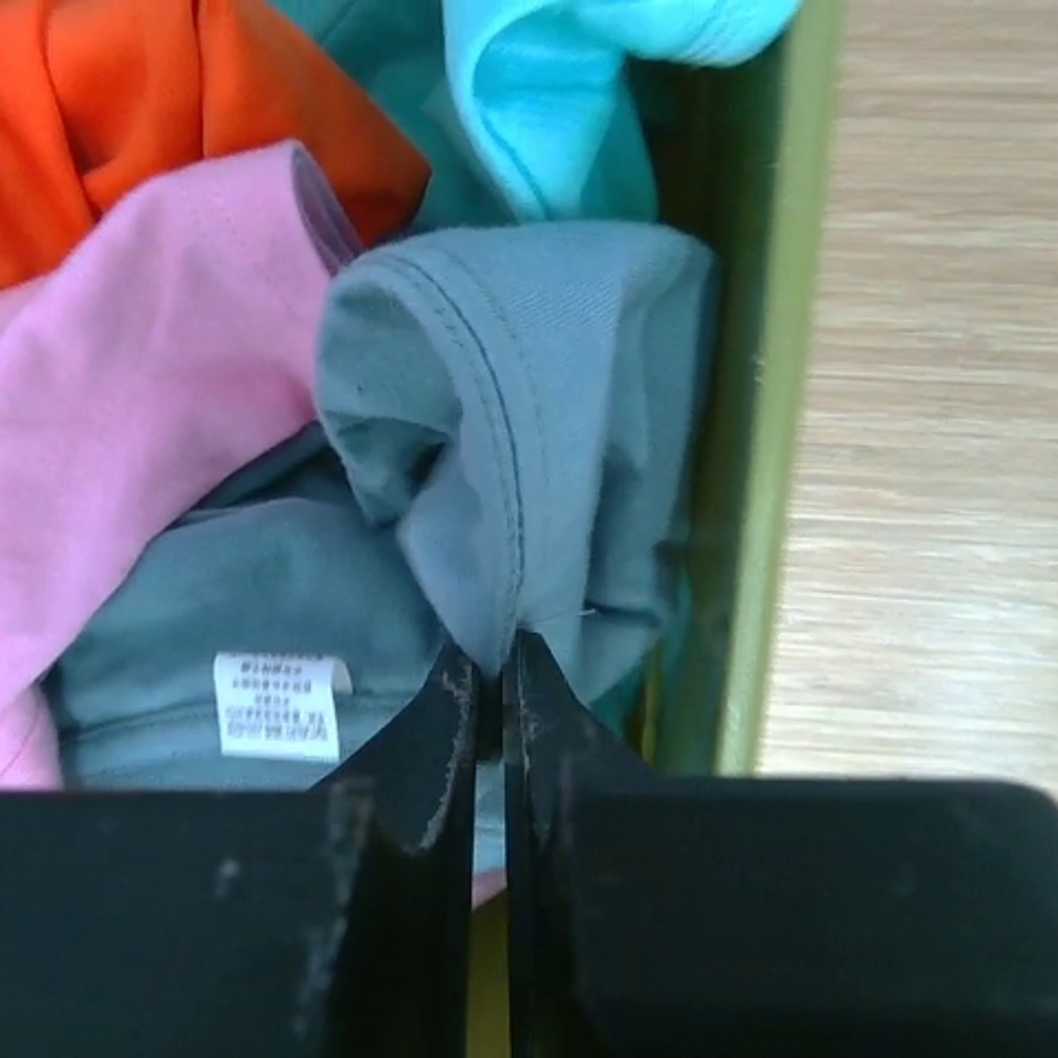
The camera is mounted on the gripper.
Question: Find the true width of the small white label.
Answer: I'd say 2.4 centimetres.

Question: Work out how far the small white label is from the camera's viewpoint.
Answer: Around 16.6 centimetres.

